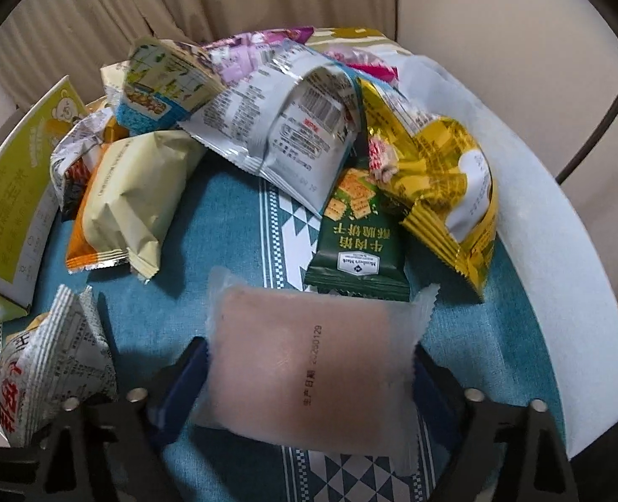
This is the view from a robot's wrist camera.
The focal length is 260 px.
Find the distance between the spot at pixel [389, 71] and the camera.
A) 114 millimetres
B) 166 millimetres
Answer: B
Range to the spot at pixel [208, 374]?
A) 99 millimetres
B) 60 millimetres
C) 161 millimetres
Answer: A
Is it the case that the spot at pixel [347, 308] is closer to the camera than the spot at pixel [249, 138]?
A) No
B) Yes
Answer: B
Which is closest to the camera between the spot at pixel [255, 242] and the spot at pixel [433, 243]?
A) the spot at pixel [255, 242]
B) the spot at pixel [433, 243]
Answer: B
Tell me the distance from the camera to the spot at pixel [183, 138].
A) 209 millimetres
B) 139 millimetres
C) 315 millimetres
Answer: B
How far is the spot at pixel [208, 374] from the spot at pixel [433, 243]?
A) 109 millimetres
B) 226 millimetres
Answer: A
